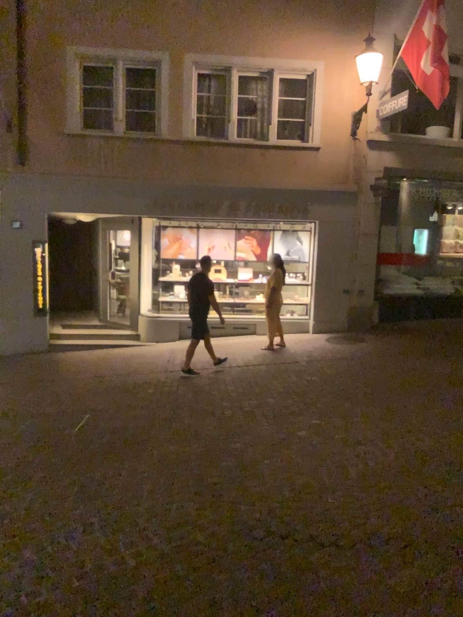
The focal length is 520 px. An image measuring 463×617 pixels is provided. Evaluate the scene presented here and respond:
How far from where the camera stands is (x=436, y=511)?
3219 millimetres

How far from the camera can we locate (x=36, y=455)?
4.51 m

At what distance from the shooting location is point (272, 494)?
140 inches

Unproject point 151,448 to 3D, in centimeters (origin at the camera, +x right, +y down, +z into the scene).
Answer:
(-70, 130, 457)

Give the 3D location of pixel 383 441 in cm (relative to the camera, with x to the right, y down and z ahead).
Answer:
(131, 120, 443)

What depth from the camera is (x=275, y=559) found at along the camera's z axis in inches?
110

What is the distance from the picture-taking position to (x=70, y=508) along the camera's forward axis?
3.47 meters

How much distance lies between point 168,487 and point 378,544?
155 cm

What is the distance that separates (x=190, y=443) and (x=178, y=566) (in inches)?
74.6

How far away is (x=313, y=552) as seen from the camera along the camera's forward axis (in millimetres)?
2834

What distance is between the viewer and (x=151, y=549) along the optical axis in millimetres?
2926

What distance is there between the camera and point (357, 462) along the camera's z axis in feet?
13.2

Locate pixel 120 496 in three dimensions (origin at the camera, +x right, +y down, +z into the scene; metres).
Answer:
(-0.77, 1.37, 3.62)

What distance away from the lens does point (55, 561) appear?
9.35 ft
